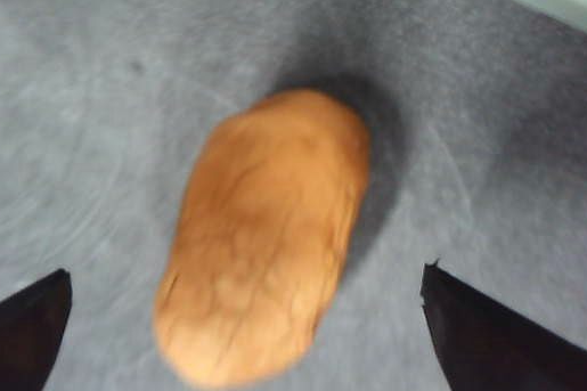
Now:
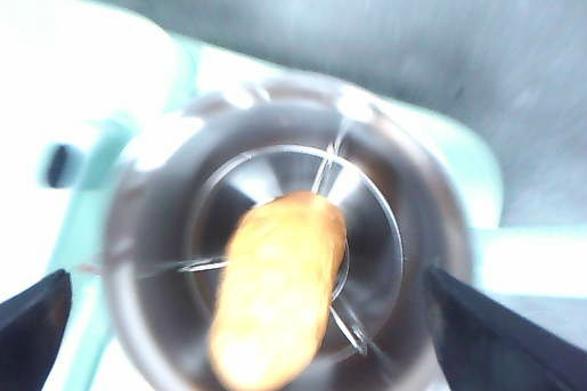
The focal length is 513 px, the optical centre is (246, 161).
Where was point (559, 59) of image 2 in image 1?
out of view
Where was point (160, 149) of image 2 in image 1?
out of view
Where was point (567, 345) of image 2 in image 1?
on the gripper
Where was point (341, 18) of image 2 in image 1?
out of view
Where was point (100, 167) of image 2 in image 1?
out of view
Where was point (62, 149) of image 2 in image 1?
out of view
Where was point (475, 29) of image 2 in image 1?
out of view
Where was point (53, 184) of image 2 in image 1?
out of view
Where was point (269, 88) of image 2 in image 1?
out of view
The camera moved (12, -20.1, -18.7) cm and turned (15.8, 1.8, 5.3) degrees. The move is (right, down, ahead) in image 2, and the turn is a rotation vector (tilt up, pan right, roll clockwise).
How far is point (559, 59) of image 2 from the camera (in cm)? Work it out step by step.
Same point in image 1: out of view, so can't triangulate
Depth: about 31.8 cm
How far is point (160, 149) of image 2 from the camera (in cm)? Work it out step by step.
Same point in image 1: out of view, so can't triangulate
Depth: about 20.6 cm
